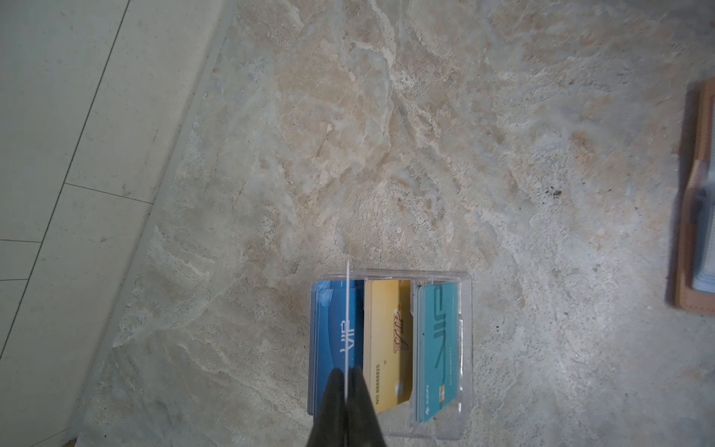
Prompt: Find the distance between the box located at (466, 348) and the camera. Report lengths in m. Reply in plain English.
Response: From the viewpoint of this photo, the box located at (466, 348) is 0.212 m away.

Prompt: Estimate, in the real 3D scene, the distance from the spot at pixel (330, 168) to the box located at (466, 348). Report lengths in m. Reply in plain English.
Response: A string stretched from the spot at pixel (330, 168) to the box located at (466, 348) would measure 0.200 m.

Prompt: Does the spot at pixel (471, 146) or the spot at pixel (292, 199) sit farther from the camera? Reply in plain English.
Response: From the camera's viewpoint, the farther of the spot at pixel (471, 146) and the spot at pixel (292, 199) is the spot at pixel (292, 199).

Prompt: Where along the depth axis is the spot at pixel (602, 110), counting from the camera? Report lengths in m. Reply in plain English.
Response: Relative to the camera, the spot at pixel (602, 110) sits at a depth of 0.204 m.

